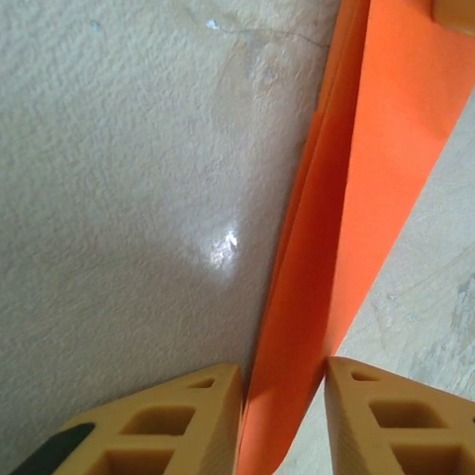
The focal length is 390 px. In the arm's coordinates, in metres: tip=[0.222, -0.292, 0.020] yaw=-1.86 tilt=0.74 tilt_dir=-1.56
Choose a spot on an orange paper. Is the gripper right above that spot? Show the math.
Orange paper: pixel (402, 74)
Where the gripper would land: (276, 373)
Error right in the picture ≈ 0.032 m
Error up in the picture ≈ 0.070 m
Picture right, in the arm's axes = (cos(yaw), sin(yaw)) = (cos(-1.86), sin(-1.86)) = (-0.285, -0.958)
Picture up, in the arm's axes = (-sin(yaw), cos(yaw)) = (0.958, -0.285)
Move = error right * picture right + error up * picture up = 0.032 * (-0.285, -0.958) + 0.070 * (0.958, -0.285) = (0.058, -0.051) m
Goal = tip + move = (0.222, -0.292) + (0.058, -0.051) = (0.280, -0.343) m
Distance to move = sqrt(0.058^2 + (-0.051)^2) = 0.077 m
Lined up (within 0.02 m)? 0.077 >= 0.02, so no
